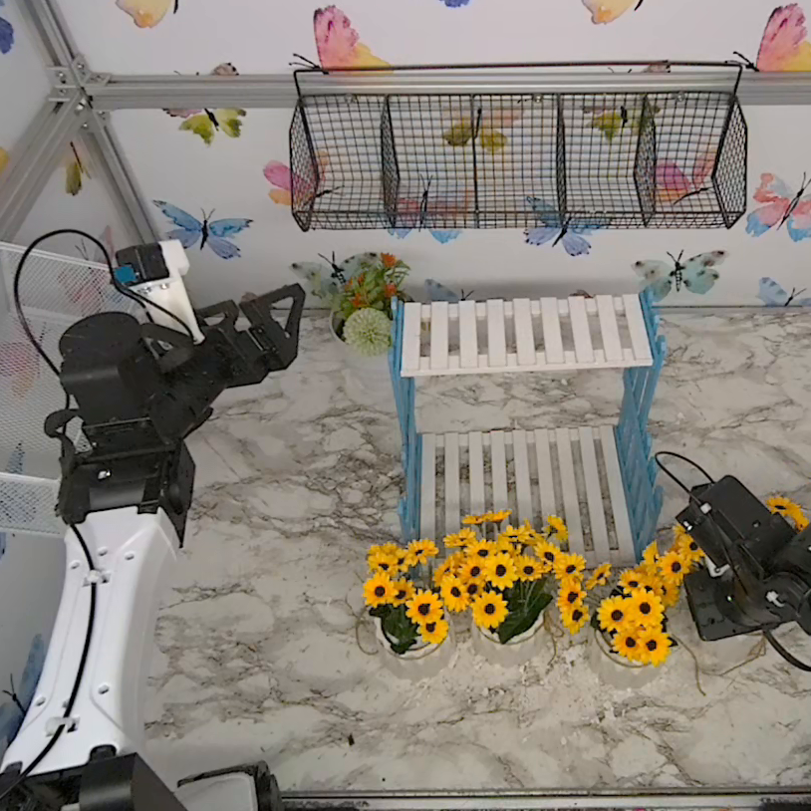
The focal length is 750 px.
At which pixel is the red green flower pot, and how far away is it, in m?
(361, 322), 0.993 m
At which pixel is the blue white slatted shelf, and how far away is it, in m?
(544, 410), 1.114 m
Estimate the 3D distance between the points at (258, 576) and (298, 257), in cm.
51.2
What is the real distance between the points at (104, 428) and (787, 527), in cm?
55.0
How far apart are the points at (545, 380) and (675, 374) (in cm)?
20.2
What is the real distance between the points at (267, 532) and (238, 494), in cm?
7.7
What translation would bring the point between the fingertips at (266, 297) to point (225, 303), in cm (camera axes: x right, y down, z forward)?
-4.5, 0.4, 1.3
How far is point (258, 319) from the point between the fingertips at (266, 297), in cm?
9.8
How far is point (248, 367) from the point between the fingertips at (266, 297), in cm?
10.9
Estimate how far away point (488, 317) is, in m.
0.85
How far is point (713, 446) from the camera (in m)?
1.07
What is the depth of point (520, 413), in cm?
110.8
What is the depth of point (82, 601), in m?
0.47
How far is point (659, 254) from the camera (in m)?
1.20
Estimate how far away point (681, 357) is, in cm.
118.0
